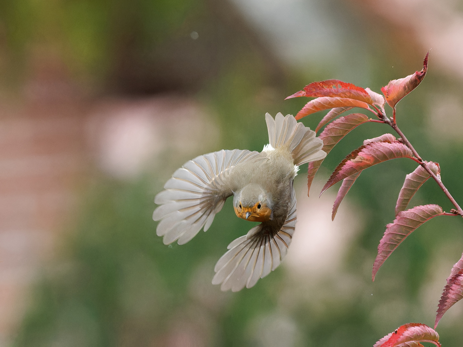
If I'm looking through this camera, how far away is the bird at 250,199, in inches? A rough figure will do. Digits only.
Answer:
15
